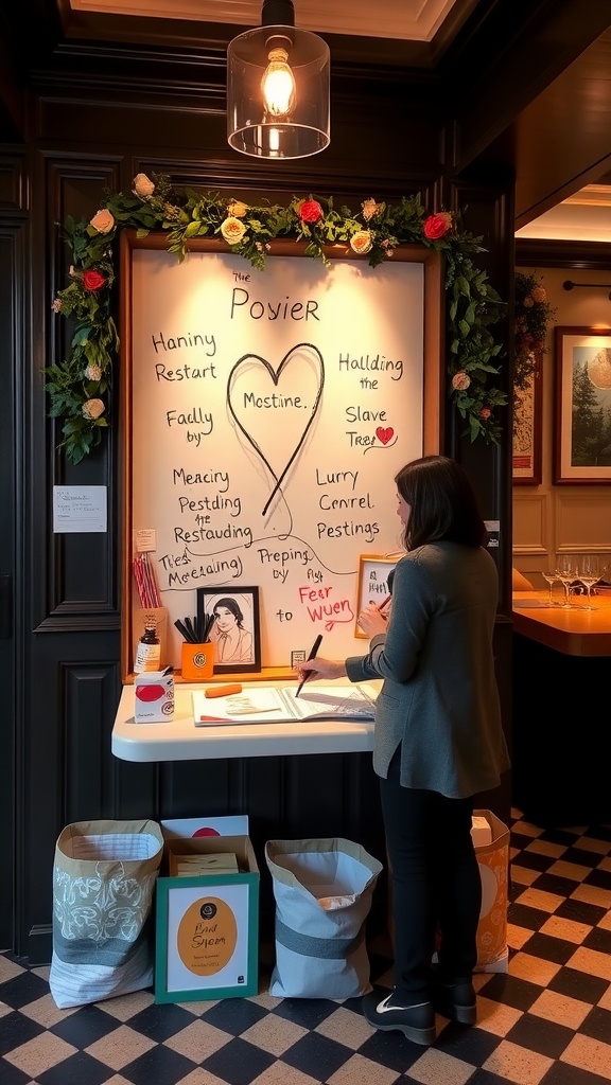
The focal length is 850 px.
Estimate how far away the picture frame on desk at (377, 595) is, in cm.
287.5
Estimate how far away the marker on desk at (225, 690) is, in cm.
255.4
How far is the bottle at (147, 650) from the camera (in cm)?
261.1
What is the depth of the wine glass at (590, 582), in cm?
410.5
